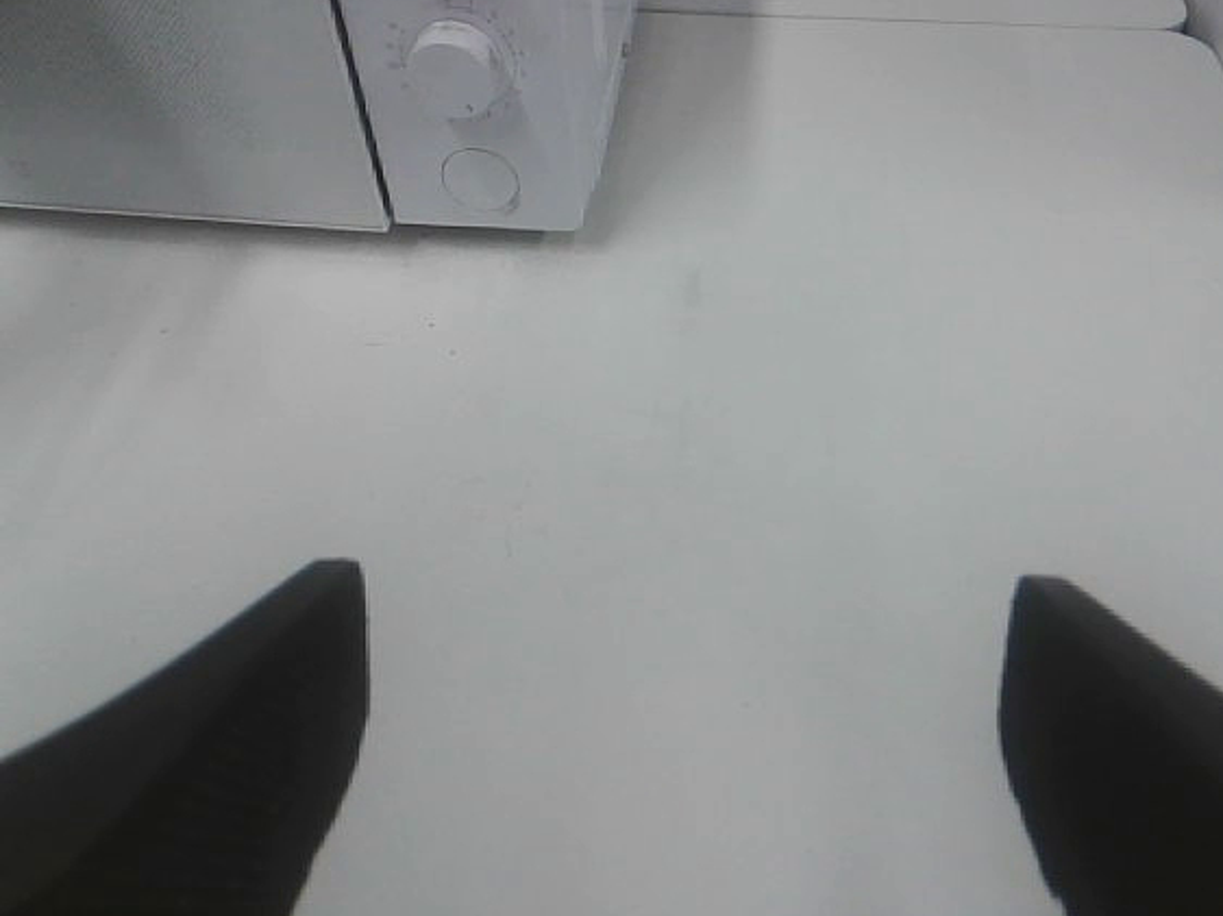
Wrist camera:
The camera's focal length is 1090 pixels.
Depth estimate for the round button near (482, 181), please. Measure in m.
Estimated at 0.498 m.
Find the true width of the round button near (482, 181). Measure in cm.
3.3 cm or so.
